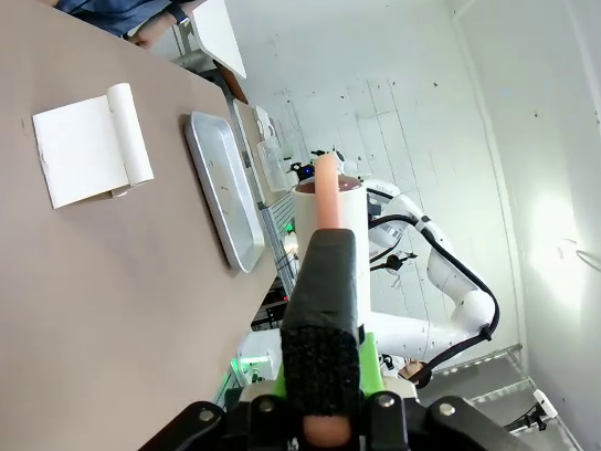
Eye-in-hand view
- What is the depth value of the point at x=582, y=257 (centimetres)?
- Around 236.9 centimetres
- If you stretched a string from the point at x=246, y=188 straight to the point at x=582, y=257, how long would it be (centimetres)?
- Around 253.9 centimetres
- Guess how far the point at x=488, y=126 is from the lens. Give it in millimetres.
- Around 3452 millimetres
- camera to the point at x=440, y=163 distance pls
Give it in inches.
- Around 146.1 inches
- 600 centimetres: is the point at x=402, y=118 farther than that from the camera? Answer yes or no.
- No
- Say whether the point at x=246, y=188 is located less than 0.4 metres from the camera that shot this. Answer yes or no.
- No
